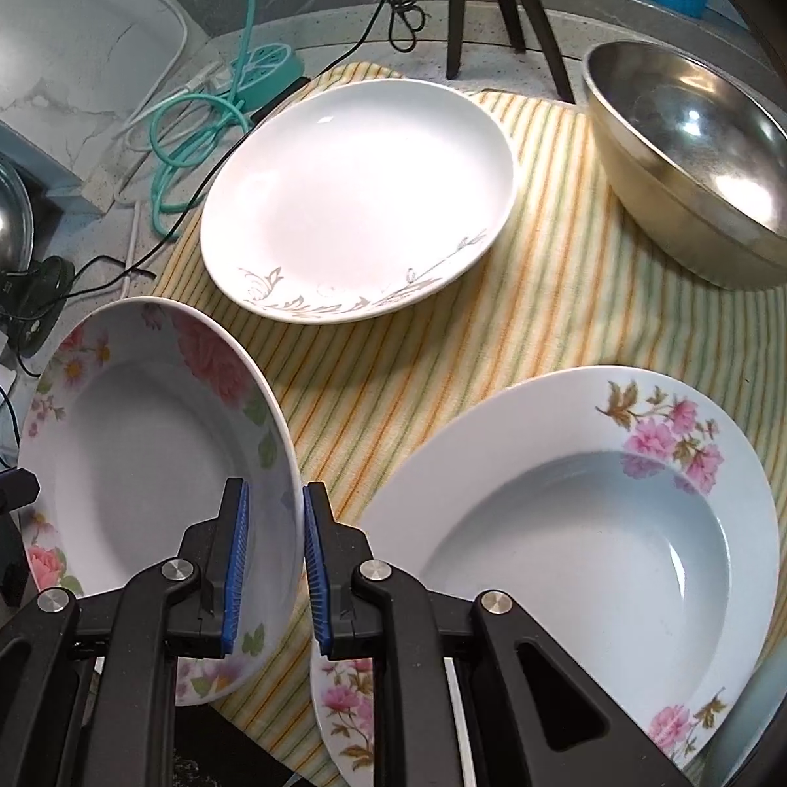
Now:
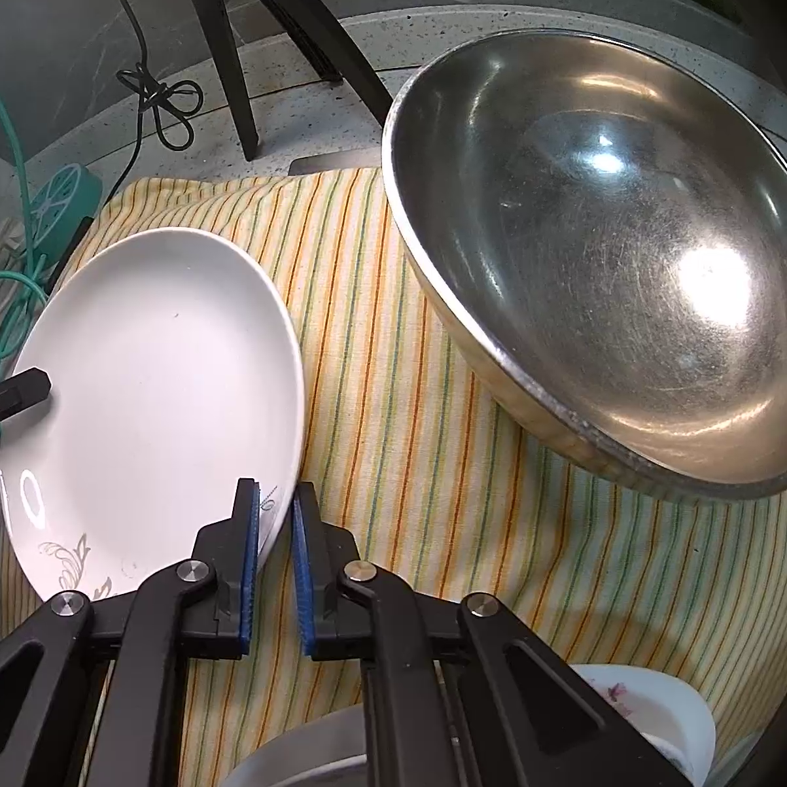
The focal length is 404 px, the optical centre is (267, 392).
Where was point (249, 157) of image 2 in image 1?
[449, 77]
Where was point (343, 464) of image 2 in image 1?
[524, 240]
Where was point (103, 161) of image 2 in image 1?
[306, 51]
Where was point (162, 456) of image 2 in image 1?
[380, 215]
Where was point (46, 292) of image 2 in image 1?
[254, 119]
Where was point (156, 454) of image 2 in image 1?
[374, 214]
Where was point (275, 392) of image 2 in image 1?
[489, 180]
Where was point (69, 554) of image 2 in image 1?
[258, 279]
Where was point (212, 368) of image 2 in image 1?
[435, 168]
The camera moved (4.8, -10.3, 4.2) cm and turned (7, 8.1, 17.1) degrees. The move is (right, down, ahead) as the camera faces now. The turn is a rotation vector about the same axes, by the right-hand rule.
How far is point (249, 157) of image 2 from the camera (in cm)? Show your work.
In image 1: (449, 77)
Lens distortion: too large to triangulate
Depth ≈ 23.2 cm
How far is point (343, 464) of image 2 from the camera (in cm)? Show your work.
In image 1: (524, 240)
Lens distortion: too large to triangulate
Depth ≈ 13.0 cm
